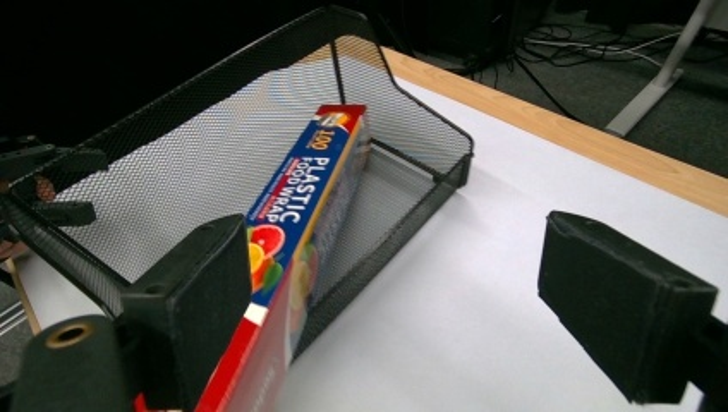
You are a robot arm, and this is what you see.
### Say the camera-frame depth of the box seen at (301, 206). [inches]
That's 10.7 in.

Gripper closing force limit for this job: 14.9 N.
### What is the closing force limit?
The closing force limit is 14.9 N.

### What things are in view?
A plastic food wrap box, a black mesh basket, black gripper fingers, a white-topped table with a wooden edge, and some cables on the floor.

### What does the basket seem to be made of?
Black metal mesh

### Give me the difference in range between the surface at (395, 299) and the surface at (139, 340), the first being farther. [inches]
By about 10.5 in.

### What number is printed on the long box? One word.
100

